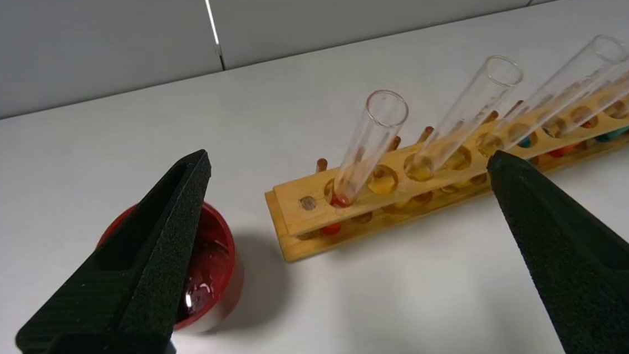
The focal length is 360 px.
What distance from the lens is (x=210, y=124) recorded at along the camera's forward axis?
36.1 cm

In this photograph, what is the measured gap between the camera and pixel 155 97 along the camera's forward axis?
37.3 cm

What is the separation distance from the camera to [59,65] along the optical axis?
0.323m

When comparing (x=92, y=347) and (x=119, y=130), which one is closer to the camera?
(x=92, y=347)

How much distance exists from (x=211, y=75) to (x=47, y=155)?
17.4cm

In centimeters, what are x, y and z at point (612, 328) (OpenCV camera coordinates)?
(5.8, 3.0, 6.9)

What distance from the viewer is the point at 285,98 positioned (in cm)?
37.9

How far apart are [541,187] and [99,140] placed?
1.219 ft

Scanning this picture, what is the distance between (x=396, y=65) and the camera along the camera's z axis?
1.332ft

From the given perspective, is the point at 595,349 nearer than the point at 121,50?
Yes

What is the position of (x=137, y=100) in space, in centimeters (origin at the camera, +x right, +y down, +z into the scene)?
(-18.2, -7.9, 37.0)

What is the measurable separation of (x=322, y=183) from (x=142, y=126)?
0.217m

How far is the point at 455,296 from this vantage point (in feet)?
0.991

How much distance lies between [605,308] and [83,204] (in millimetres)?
364

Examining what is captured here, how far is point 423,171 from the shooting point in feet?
0.820

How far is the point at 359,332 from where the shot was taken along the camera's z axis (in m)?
0.286

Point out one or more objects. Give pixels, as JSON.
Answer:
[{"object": "end red tube", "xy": [367, 142]}]

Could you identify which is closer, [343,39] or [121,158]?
[121,158]
